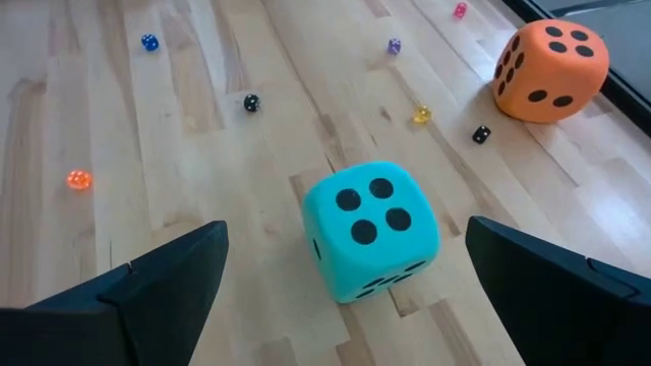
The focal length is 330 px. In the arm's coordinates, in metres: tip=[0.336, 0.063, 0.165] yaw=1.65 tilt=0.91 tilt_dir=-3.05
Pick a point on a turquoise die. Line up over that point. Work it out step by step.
Turquoise die: pixel (369, 222)
Going straight down, the gripper lands at: (340, 323)
Gap right in the picture: about 0.018 m
Gap up in the picture: about 0.051 m
Picture right, in the arm's axes = (cos(yaw), sin(yaw)) = (cos(1.65), sin(1.65)) = (-0.079, 0.997)
Picture up, in the arm's axes = (-sin(yaw), cos(yaw)) = (-0.997, -0.079)
Move = gap right * picture right + gap up * picture up = 0.018 * (-0.079, 0.997) + 0.051 * (-0.997, -0.079) = (-0.052, 0.014) m
Goal = tip + move = (0.336, 0.063) + (-0.052, 0.014) = (0.284, 0.077) m
Distance to move = sqrt((-0.052)^2 + 0.014^2) = 0.054 m
Lined up before moving (within 0.02 m)? 0.054 >= 0.02, so no
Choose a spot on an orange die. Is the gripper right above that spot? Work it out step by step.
Orange die: pixel (552, 66)
Going straight down, the gripper lands at: (340, 323)
Gap right in the picture: about 0.207 m
Gap up in the picture: about 0.218 m
Picture right, in the arm's axes = (cos(yaw), sin(yaw)) = (cos(1.65), sin(1.65)) = (-0.079, 0.997)
Picture up, in the arm's axes = (-sin(yaw), cos(yaw)) = (-0.997, -0.079)
Move = gap right * picture right + gap up * picture up = 0.207 * (-0.079, 0.997) + 0.218 * (-0.997, -0.079) = (-0.234, 0.189) m
Goal = tip + move = (0.336, 0.063) + (-0.234, 0.189) = (0.102, 0.252) m
Distance to move = sqrt((-0.234)^2 + 0.189^2) = 0.301 m
Lined up (within 0.02 m)? 0.301 >= 0.02, so no
